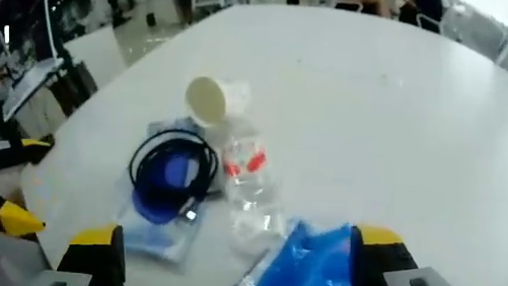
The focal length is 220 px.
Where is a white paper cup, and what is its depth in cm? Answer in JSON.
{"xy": [214, 100], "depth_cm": 27.4}
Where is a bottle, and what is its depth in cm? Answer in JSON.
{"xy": [249, 189], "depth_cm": 19.8}
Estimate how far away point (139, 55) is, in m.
3.019
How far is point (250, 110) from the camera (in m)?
0.347
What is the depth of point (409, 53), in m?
0.423
